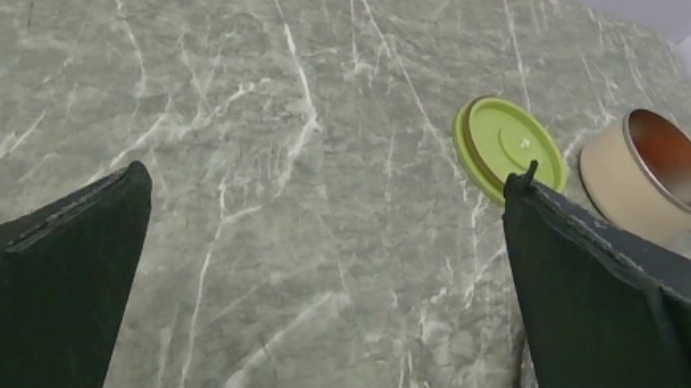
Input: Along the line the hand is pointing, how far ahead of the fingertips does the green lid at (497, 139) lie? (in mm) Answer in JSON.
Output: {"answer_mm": 243}
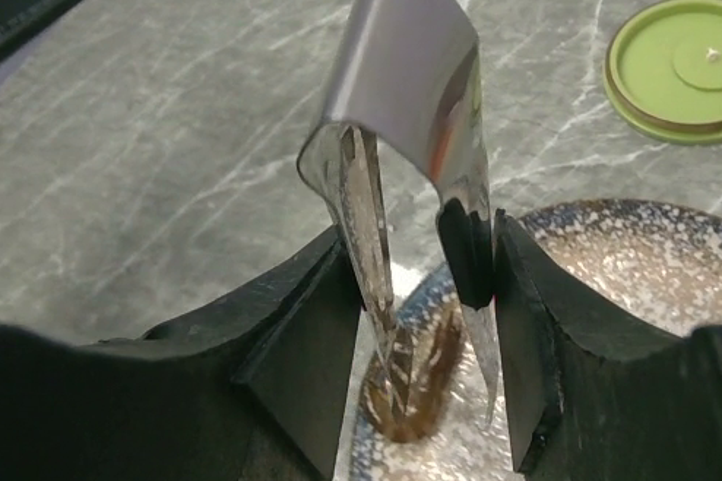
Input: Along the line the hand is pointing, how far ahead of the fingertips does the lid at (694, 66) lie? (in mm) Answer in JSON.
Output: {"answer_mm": 208}
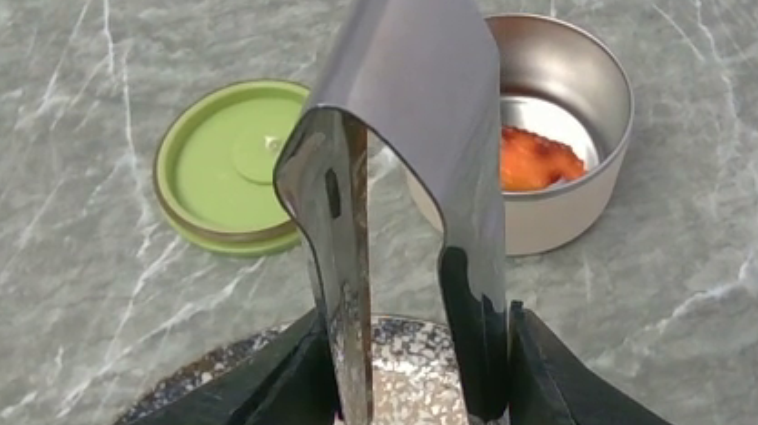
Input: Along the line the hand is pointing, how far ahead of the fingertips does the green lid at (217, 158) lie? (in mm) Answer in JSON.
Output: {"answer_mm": 210}
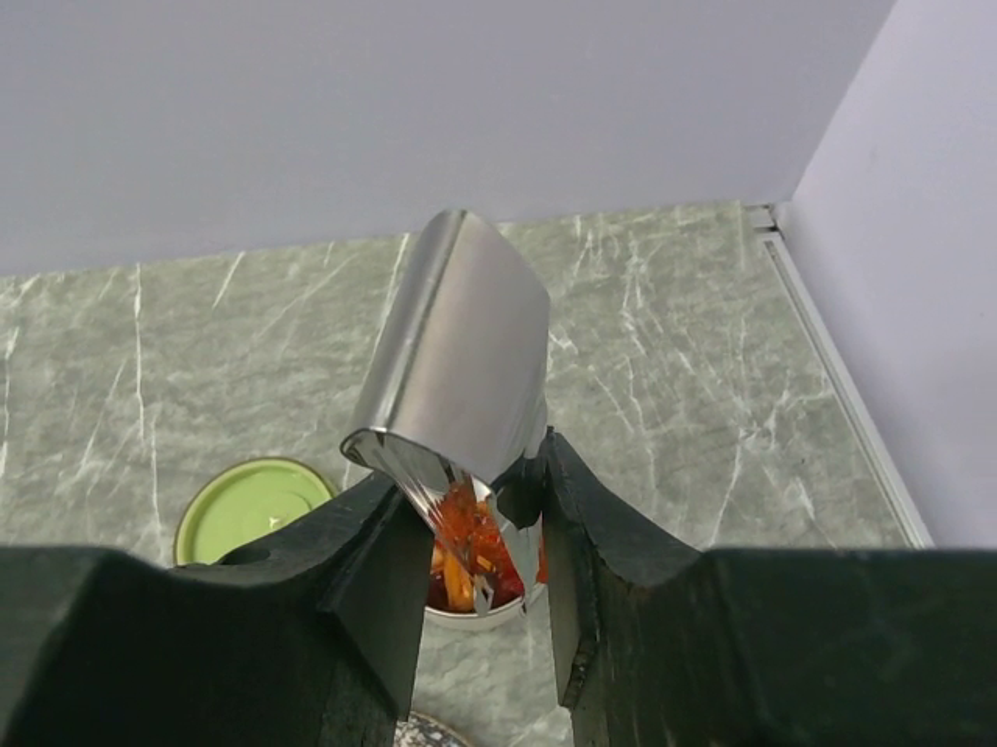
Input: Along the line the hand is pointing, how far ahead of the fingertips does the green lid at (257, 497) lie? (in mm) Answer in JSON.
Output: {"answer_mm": 121}
